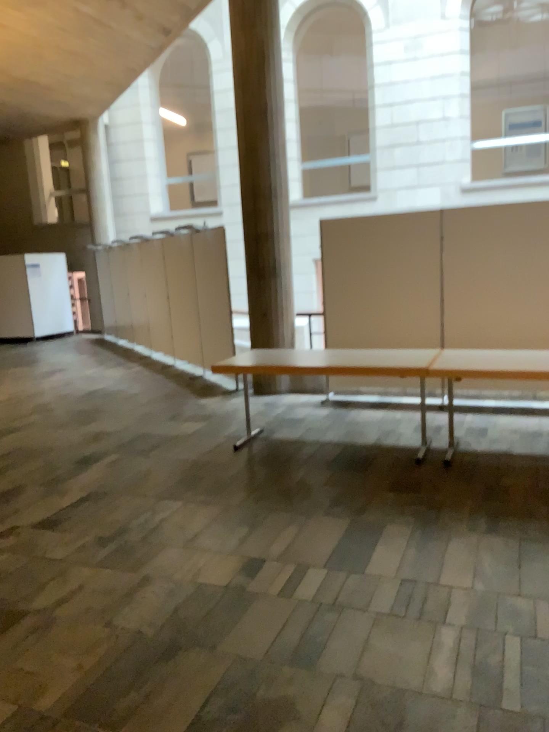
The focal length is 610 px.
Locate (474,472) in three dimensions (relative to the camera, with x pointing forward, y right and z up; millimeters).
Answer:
(4223, 1368, -742)

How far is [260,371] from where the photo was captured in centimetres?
475

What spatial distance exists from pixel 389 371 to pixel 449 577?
6.03ft

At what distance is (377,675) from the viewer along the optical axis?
227 centimetres

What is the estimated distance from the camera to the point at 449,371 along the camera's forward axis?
14.2 ft

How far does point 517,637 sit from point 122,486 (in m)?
2.77

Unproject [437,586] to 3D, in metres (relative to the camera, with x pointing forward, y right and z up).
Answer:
(2.84, 0.75, -1.03)

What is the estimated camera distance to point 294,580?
2957mm

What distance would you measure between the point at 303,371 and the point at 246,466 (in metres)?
0.83

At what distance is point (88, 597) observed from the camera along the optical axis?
290 centimetres

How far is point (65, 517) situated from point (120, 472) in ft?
2.65

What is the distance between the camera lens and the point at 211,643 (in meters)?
2.50

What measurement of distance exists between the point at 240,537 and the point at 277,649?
104 cm

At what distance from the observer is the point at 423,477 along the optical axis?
4.18 m

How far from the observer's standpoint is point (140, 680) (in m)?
2.30

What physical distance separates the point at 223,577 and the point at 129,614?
49 cm

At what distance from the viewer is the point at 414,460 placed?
14.9ft

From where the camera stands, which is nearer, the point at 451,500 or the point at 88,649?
the point at 88,649

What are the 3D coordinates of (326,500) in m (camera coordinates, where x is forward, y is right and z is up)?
(3.91, 0.32, -0.87)
